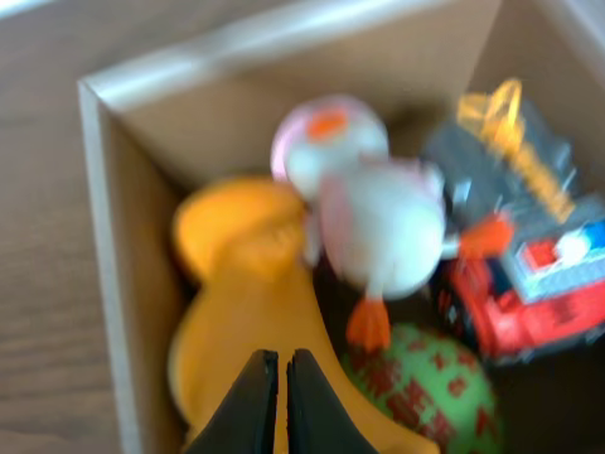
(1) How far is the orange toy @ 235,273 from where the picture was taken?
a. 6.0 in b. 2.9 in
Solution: a
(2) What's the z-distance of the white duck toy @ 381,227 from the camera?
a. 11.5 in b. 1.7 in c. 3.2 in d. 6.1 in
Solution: d
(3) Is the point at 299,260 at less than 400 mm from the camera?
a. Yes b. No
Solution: a
